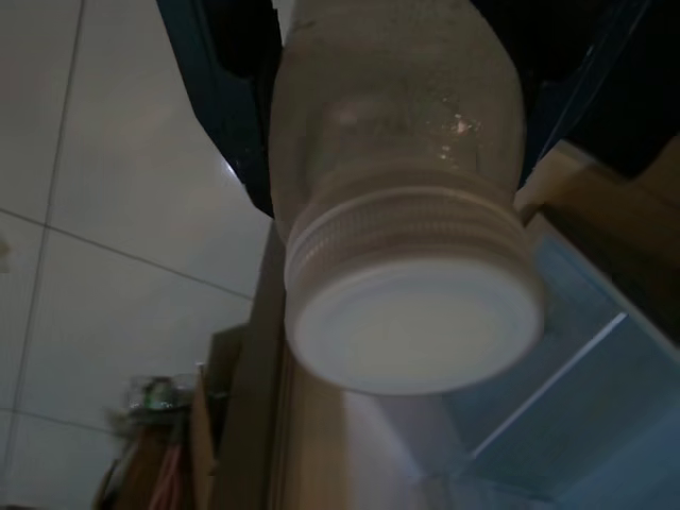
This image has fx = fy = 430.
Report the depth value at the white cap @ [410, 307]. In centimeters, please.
6.4

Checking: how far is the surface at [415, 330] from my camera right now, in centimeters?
6.7

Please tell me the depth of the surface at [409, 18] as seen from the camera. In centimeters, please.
7.0

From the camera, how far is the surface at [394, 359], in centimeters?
7.0

